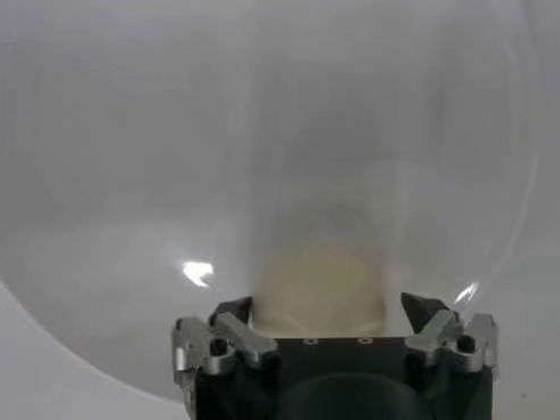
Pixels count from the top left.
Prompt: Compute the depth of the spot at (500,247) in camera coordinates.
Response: 232 millimeters

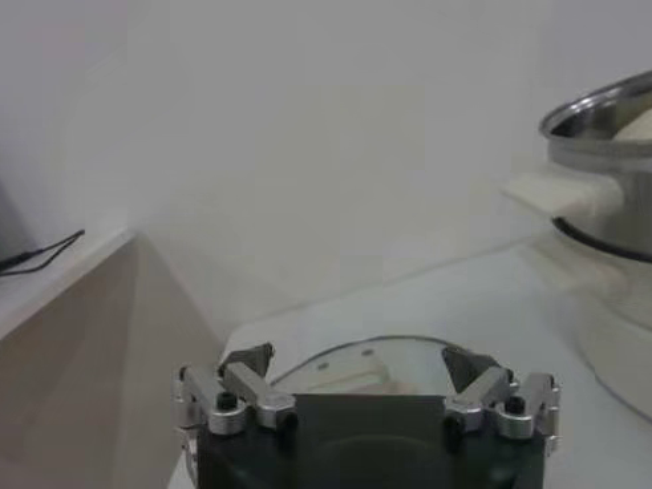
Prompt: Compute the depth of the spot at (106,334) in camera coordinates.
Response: 713 millimeters

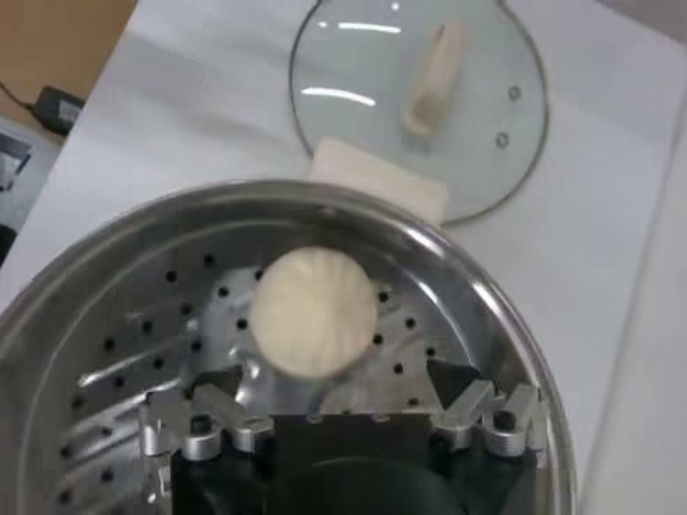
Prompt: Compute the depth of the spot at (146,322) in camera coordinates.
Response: 269 millimeters

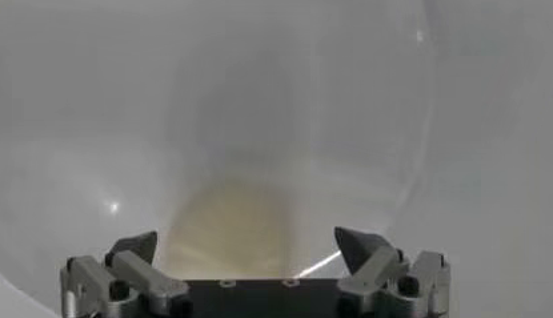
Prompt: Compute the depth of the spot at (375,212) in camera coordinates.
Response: 313 millimeters

